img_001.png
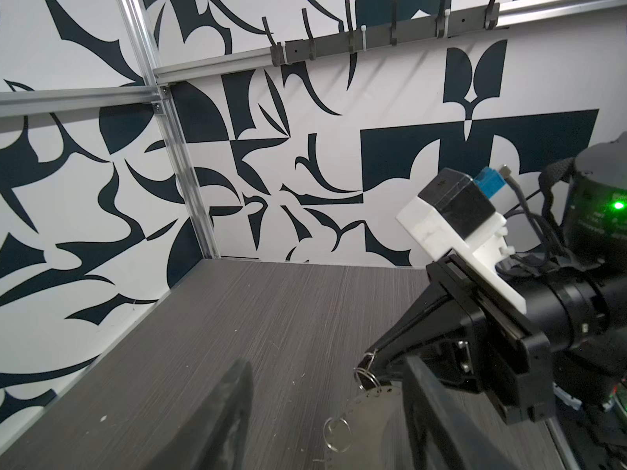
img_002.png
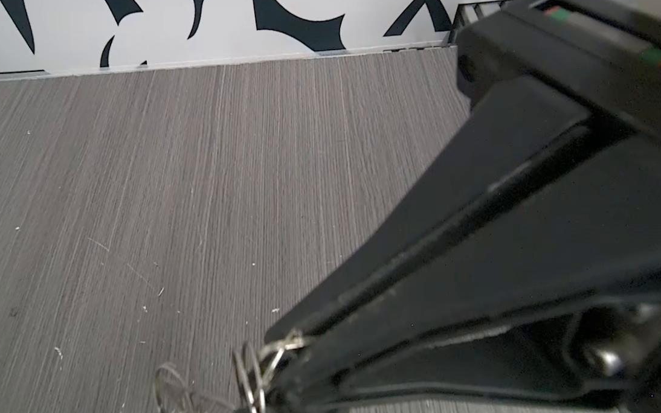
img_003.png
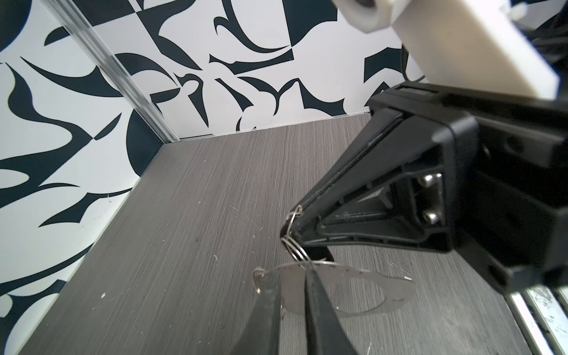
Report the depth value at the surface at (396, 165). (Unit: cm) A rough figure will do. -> 8
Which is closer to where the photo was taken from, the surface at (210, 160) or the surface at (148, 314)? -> surface at (148, 314)
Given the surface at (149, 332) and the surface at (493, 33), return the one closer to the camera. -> surface at (493, 33)
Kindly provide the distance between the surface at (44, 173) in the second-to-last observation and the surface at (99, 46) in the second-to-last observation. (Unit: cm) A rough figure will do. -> 22
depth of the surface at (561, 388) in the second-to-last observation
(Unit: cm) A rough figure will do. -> 10
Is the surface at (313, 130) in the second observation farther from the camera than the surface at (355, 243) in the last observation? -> Yes.
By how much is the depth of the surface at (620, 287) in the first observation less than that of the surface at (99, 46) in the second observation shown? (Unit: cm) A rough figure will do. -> 36
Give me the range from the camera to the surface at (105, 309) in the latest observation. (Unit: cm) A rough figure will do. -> 33
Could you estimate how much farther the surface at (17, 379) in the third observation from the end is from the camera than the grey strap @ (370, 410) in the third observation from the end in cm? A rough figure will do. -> 23
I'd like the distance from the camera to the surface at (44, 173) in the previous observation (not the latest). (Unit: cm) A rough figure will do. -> 39
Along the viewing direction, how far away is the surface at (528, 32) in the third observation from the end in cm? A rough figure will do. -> 42
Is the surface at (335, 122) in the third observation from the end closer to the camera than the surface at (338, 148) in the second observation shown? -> No.
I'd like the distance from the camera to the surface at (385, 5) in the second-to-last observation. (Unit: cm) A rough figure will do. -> 52
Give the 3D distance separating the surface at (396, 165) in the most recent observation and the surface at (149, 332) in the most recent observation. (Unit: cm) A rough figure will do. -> 40
